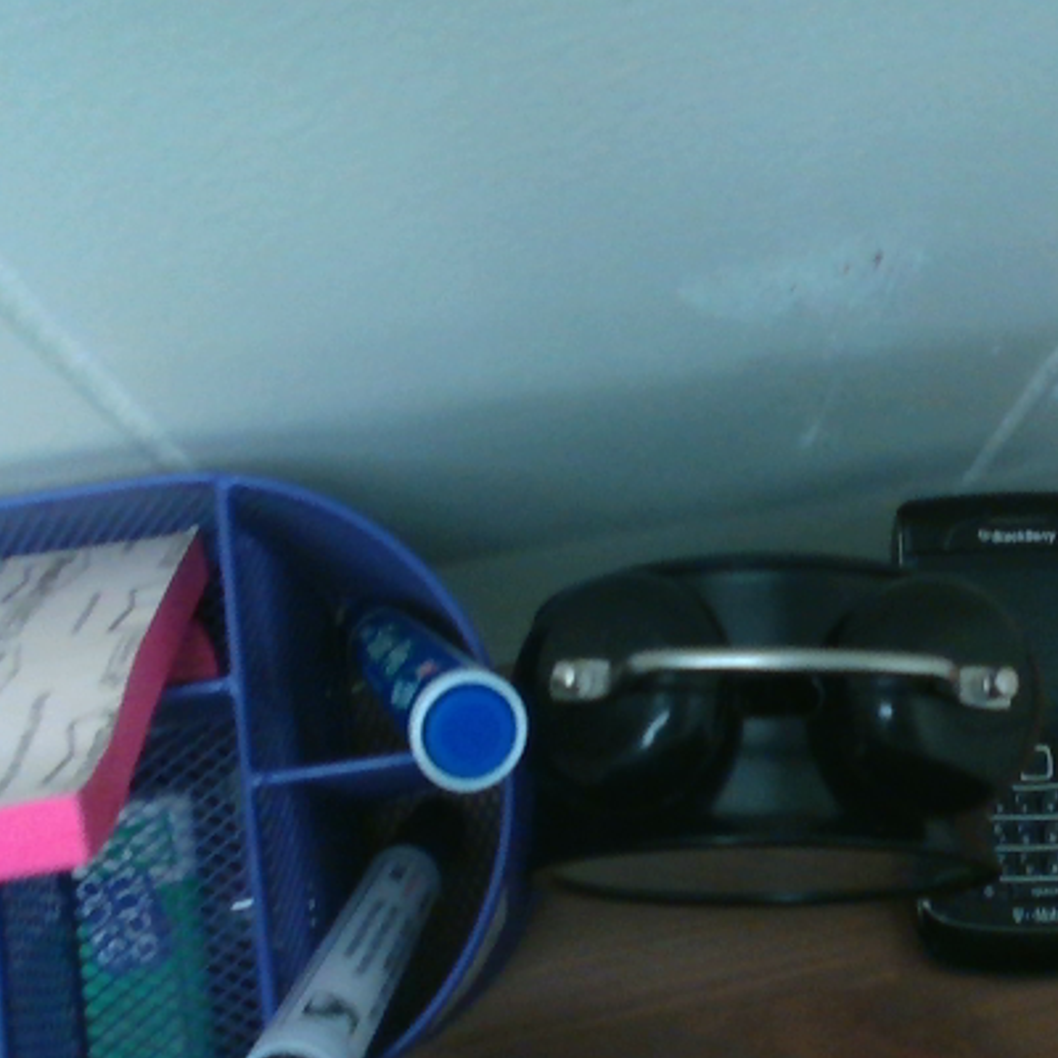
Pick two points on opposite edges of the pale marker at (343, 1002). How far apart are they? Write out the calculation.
Physical size ≈ 1.5 cm
Edge pixels: (298, 979), (383, 1022)
Size in pixels = √((383 - 298)² + (1022 - 979)²) = 95 px
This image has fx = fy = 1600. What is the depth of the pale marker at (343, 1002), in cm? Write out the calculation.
Depth = focal length × physical size / size in pixels = 1600 × 1.5 / 95 = 25.3 cm
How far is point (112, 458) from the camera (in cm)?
29.2
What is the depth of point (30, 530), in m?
0.300
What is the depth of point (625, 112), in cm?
20.7
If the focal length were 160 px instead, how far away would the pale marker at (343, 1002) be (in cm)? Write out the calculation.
Depth = focal length × physical size / size in pixels = 160 × 1.5 / 95 = 2.5 cm
